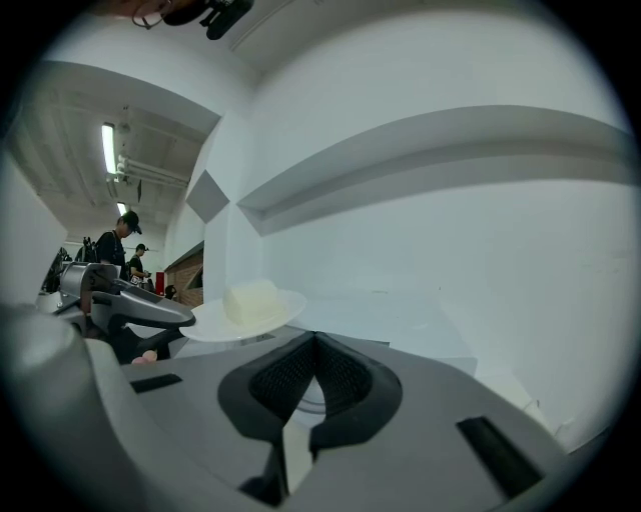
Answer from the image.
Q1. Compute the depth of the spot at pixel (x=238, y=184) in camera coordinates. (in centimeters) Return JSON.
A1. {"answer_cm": 70.0}

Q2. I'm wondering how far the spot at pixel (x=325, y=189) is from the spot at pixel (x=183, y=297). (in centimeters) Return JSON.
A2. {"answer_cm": 271.4}

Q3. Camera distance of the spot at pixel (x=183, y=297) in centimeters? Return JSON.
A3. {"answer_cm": 188.6}

